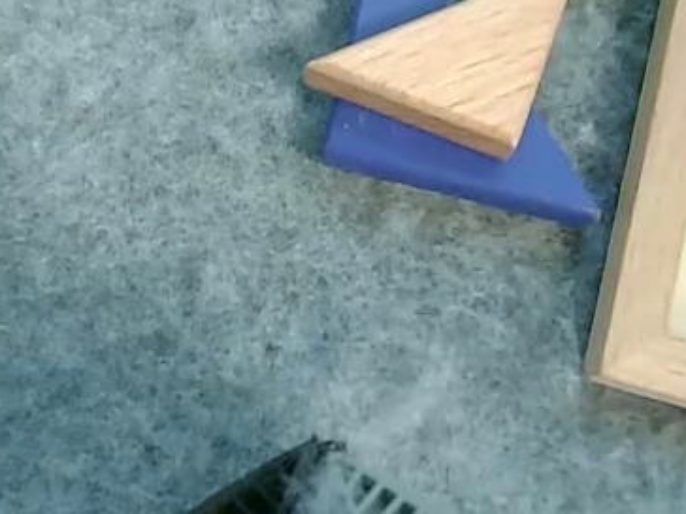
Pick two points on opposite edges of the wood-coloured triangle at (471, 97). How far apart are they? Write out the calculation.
True size: about 2.4 cm
Edge pixels: (438, 12), (495, 157)
Size in pixels = sqrt((495 - 438)^2 + (157 - 12)^2) = 156 px
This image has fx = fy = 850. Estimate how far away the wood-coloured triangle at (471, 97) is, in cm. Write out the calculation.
Distance = focal length * true size / size in pixels = 850 * 2.4 / 156 = 13.1 cm
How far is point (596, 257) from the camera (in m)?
0.148
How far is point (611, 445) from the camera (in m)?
0.143
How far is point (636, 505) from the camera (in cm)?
14.2
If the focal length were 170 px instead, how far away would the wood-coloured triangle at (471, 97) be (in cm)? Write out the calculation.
Distance = focal length * true size / size in pixels = 170 * 2.4 / 156 = 2.6 cm
